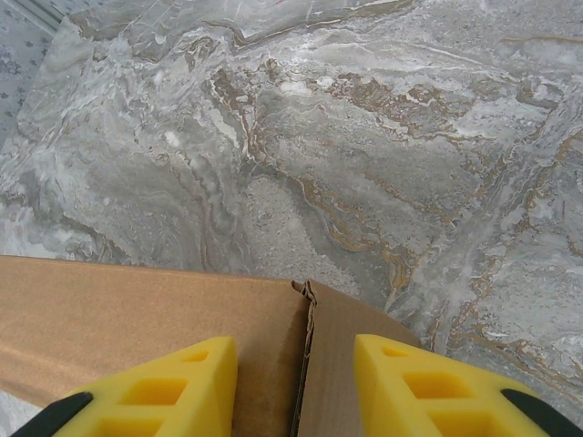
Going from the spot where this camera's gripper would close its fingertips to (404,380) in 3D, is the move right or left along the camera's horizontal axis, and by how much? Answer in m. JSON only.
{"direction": "right", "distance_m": 0.021}

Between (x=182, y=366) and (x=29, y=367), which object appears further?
(x=29, y=367)

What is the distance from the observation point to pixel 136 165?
1.381ft

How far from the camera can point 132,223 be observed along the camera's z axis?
15.41 inches

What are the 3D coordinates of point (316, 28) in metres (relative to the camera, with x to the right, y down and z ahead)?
(0.024, -0.189, 0.351)

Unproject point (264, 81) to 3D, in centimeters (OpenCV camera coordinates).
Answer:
(-2.9, -14.0, 36.2)

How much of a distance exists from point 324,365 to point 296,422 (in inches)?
0.69

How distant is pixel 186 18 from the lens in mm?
469

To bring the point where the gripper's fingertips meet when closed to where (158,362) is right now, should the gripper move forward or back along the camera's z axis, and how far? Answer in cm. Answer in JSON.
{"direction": "back", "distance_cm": 1.7}

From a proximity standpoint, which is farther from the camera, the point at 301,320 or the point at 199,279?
the point at 199,279

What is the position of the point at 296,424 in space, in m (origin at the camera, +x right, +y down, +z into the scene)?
(0.001, 0.052, 0.089)

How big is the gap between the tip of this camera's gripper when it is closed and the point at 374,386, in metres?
0.025

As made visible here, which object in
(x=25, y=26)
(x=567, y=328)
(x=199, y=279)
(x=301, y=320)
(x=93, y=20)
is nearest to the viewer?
(x=301, y=320)

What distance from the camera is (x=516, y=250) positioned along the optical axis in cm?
21.4

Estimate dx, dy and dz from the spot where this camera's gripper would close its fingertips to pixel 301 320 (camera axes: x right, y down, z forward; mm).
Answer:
(1, -7, 4)

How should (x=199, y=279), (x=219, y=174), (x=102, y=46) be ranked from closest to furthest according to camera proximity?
(x=199, y=279)
(x=219, y=174)
(x=102, y=46)

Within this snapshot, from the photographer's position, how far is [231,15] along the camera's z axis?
0.424 metres

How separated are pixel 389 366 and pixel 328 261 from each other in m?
0.197

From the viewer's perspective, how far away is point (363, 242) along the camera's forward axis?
0.261m

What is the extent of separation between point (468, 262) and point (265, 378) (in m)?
0.179

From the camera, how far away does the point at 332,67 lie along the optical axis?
325 mm

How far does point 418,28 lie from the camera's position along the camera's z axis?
0.968 ft

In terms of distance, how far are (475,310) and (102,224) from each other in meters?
0.395

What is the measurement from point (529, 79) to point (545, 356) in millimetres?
179

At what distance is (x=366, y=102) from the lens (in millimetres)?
297

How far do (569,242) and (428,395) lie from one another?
0.611 ft

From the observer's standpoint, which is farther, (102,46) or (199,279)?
(102,46)
